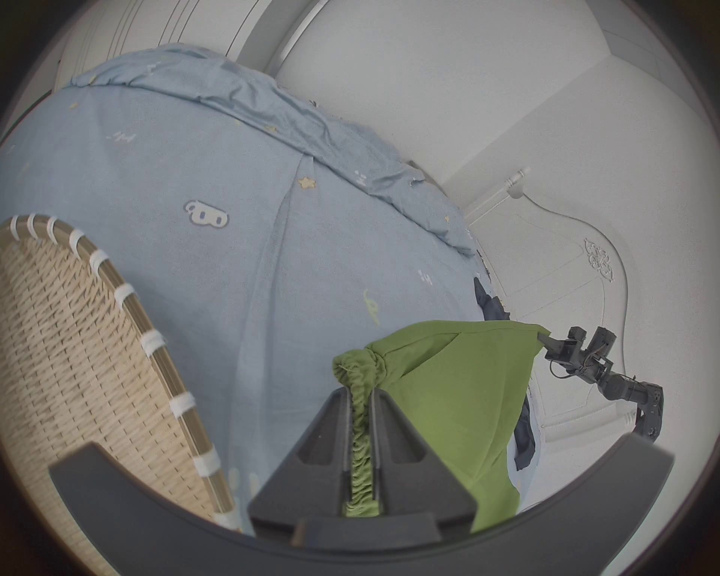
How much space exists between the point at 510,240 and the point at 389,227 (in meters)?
0.93

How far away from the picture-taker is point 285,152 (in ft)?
1.04

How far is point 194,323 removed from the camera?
12.2 centimetres

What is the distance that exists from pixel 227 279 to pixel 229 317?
1.44 inches

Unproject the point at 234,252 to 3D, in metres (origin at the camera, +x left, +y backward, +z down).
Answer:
(0.124, -0.172, -0.036)

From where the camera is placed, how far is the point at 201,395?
0.10 meters

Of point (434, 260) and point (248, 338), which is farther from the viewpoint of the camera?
point (434, 260)

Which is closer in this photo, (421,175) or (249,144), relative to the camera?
(249,144)

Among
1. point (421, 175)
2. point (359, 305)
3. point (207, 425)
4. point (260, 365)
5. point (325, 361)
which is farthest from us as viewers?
point (421, 175)

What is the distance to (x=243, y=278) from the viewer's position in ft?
0.55

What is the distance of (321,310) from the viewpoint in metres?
0.21

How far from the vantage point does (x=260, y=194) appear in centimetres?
22.8

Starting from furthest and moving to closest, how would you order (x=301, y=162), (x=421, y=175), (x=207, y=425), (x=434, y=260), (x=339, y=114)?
1. (x=339, y=114)
2. (x=421, y=175)
3. (x=434, y=260)
4. (x=301, y=162)
5. (x=207, y=425)

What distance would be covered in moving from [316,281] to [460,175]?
5.719 feet

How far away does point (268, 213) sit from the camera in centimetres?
22.3

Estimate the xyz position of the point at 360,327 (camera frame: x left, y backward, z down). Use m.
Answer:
(-0.002, -0.231, 0.047)

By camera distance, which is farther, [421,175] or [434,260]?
[421,175]

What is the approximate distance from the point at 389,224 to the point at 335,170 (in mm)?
173

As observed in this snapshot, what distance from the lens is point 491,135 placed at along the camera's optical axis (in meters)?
1.11

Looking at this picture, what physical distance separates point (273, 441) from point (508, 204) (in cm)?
141.7

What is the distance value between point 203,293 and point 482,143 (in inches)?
75.98

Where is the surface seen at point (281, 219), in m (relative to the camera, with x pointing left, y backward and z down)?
(0.099, -0.231, -0.088)

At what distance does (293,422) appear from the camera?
134 mm
